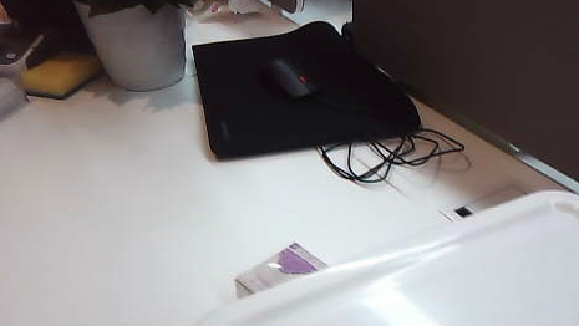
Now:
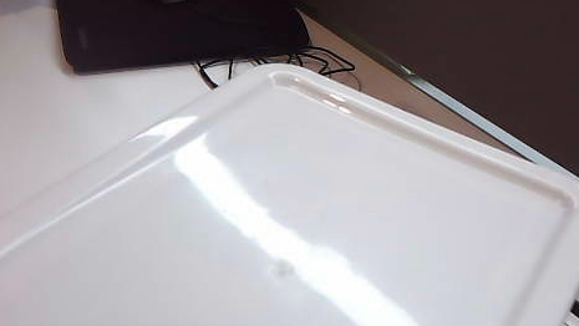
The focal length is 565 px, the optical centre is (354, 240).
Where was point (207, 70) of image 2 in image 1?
[329, 154]
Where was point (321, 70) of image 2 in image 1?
[432, 151]
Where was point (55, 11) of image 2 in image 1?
[201, 107]
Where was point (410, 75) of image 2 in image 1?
[518, 152]
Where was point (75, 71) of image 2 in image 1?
[218, 158]
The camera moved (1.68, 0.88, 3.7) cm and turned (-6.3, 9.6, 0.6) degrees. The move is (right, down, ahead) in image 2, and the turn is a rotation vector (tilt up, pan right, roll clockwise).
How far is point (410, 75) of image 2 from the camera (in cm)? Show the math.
Same point in image 1: (518, 152)
Lens distortion: small
With the camera's turn undone = (518, 152) rotated by (6.3, -9.6, -0.6) degrees = (421, 90)
Disparity in y = 90 - 75 = 15 px
Pixels from centre = 90 - 240 = -150 px
Depth = (focal length * move down - pixels from centre * move ahead) / disparity = (565 * 0.88 - (-150) * 3.7) / 15 = (497.2 - (-555)) / 15 = 1052.2 / 15 = 70.1 cm
